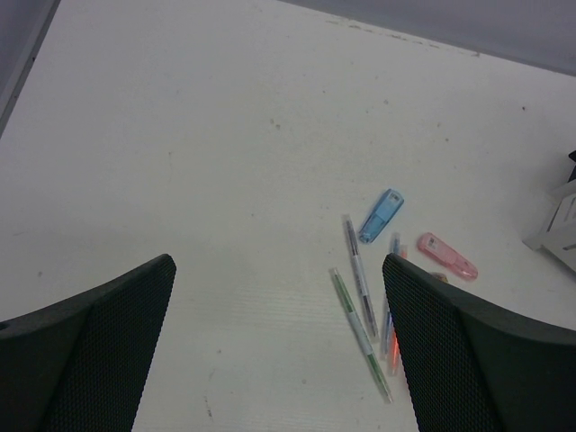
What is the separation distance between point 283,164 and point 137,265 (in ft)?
0.68

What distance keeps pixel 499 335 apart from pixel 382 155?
44.5 centimetres

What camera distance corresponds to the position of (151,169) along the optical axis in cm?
40.7

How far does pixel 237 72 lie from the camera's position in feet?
1.59

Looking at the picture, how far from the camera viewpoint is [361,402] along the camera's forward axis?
1.202ft

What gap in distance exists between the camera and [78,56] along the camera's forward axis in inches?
17.29

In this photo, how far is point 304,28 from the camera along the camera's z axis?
547mm

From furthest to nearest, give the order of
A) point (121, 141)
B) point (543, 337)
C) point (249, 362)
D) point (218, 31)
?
point (218, 31) → point (121, 141) → point (249, 362) → point (543, 337)

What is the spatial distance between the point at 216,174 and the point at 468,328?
378 millimetres

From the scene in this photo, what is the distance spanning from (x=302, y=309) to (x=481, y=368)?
1.060 feet

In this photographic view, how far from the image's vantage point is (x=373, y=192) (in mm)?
465

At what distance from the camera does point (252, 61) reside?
1.636ft

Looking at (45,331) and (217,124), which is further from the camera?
(217,124)

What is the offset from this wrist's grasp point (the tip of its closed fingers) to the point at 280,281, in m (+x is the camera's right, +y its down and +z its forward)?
(-0.007, 0.045, 0.245)

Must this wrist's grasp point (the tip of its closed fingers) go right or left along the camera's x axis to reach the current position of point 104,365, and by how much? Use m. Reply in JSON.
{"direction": "left", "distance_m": 0.044}

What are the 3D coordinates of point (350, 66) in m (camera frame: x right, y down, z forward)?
(0.088, -0.236, 0.540)

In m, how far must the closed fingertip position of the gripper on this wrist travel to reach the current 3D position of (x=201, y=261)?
0.25

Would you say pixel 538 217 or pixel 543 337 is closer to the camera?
pixel 543 337

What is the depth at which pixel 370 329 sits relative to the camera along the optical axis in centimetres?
39.7

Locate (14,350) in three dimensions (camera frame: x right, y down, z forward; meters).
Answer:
(-0.052, 0.025, 0.065)

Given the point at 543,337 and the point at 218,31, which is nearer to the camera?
the point at 543,337

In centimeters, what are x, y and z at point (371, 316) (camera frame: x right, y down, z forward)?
(8.8, 11.1, 39.9)

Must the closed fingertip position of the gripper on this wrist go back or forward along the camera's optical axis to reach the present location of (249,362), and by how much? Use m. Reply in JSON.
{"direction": "forward", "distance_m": 0.208}

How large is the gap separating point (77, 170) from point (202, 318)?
0.22 metres

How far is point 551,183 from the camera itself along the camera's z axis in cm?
54.8

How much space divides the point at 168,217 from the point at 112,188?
7.0 cm

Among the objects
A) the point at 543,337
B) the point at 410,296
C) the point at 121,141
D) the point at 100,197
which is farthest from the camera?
the point at 121,141
